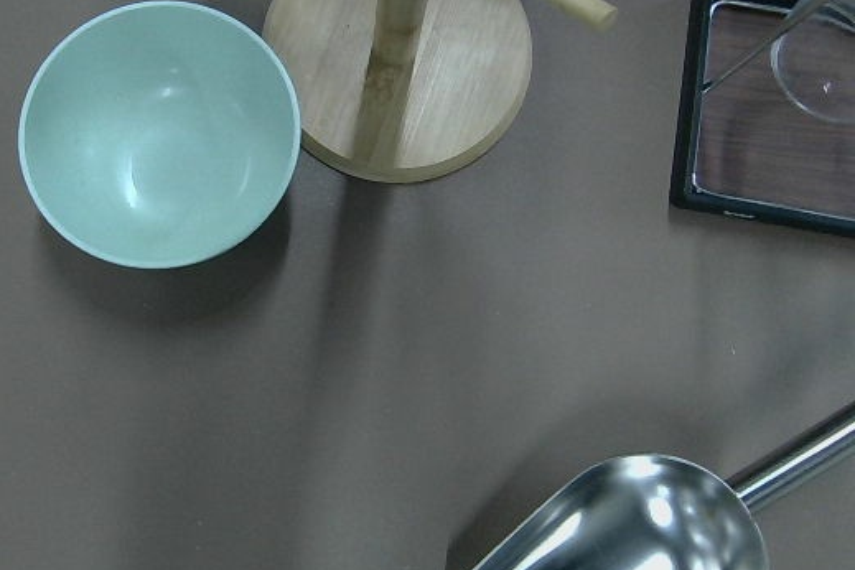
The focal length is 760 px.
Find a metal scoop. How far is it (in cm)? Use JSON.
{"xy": [641, 562], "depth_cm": 36.5}
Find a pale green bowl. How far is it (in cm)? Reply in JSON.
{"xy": [160, 112], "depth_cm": 41.1}
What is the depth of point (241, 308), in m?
0.405
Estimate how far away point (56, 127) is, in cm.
38.0
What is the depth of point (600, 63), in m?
0.429
